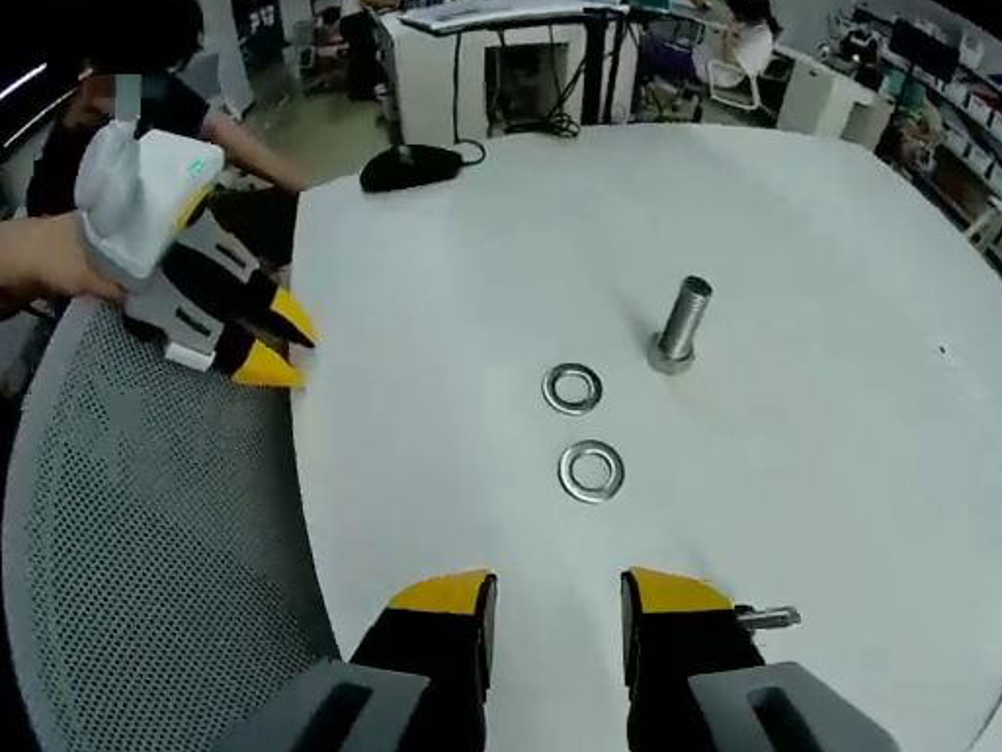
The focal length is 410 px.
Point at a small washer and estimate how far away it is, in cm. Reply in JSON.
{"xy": [569, 370], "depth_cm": 25.7}
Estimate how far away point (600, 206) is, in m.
0.362
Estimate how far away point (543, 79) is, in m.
1.973
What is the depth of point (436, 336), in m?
0.271
